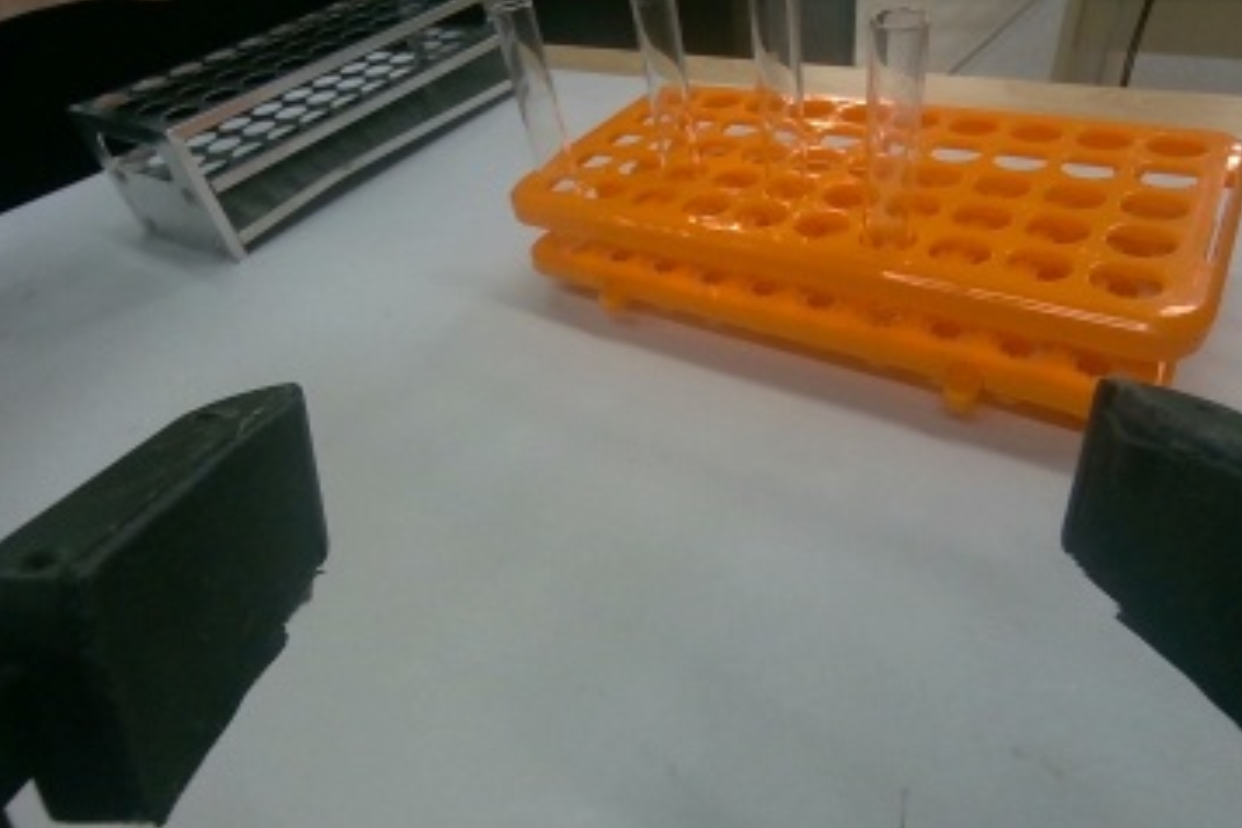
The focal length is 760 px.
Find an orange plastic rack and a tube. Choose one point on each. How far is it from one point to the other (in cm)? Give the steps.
Orange plastic rack: at (1048, 290), depth: about 21.1 cm
Tube: at (899, 116), depth: about 20.8 cm
Offset in the image plane: about 6.4 cm
Depth offset = 21.1 - 20.8 = 0.3 cm
Straight-line distance = sqrt(offset in the image plane^2 + depth offset^2) = sqrt(6.4^2 + 0.3^2) = 6.4 cm
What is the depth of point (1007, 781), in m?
0.163
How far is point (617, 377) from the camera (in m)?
0.287
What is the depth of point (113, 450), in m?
0.297
